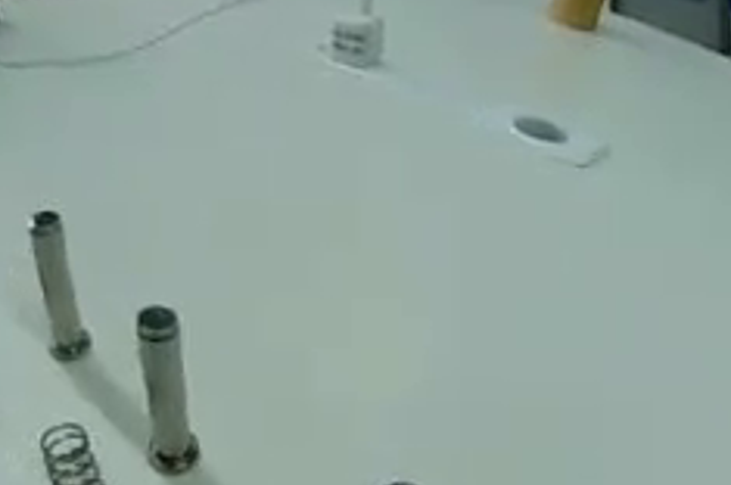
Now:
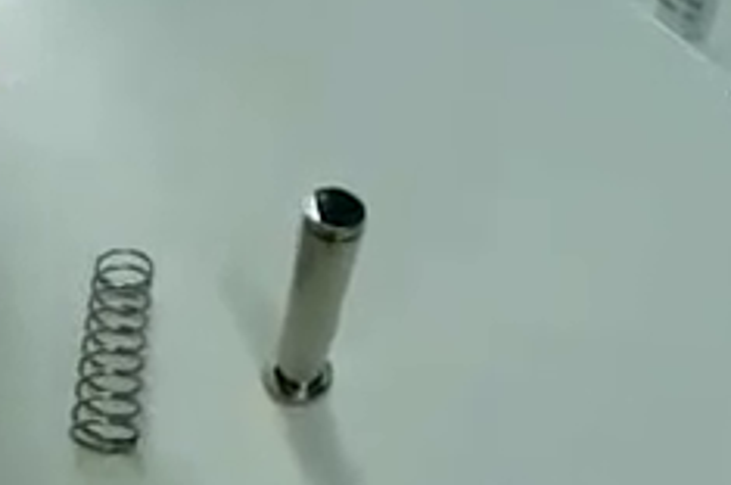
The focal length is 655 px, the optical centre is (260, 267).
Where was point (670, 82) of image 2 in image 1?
[344, 105]
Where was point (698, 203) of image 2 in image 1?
[362, 179]
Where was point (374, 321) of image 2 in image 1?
[115, 308]
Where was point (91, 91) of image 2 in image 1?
out of view
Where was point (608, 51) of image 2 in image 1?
[289, 100]
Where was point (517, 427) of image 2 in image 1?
[221, 339]
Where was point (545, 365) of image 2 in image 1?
[237, 302]
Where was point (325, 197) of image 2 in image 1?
[37, 217]
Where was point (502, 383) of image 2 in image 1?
[206, 319]
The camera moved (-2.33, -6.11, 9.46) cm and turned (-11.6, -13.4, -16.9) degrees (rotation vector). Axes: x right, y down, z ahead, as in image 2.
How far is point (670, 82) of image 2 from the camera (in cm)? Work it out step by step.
Same point in image 1: (344, 105)
Lens distortion: too large to triangulate
Estimated depth ≈ 29.8 cm
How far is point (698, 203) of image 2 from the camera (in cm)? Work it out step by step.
Same point in image 1: (362, 179)
Lens distortion: too large to triangulate
Estimated depth ≈ 22.8 cm
